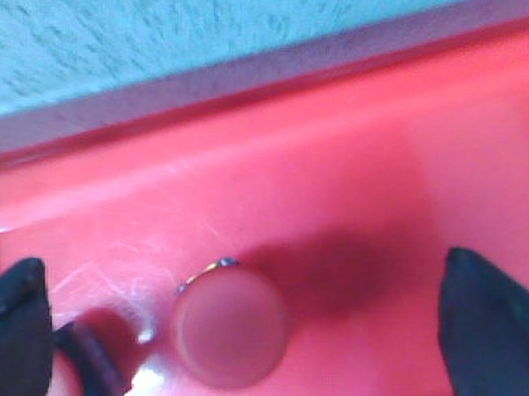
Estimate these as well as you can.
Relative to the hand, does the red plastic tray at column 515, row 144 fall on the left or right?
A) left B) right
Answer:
B
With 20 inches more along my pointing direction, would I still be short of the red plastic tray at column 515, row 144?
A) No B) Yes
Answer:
A
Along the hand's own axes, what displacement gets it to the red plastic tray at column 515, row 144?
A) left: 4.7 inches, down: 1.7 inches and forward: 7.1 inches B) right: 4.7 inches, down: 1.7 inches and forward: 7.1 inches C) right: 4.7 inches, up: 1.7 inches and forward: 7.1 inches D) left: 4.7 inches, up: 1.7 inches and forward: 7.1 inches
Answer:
B
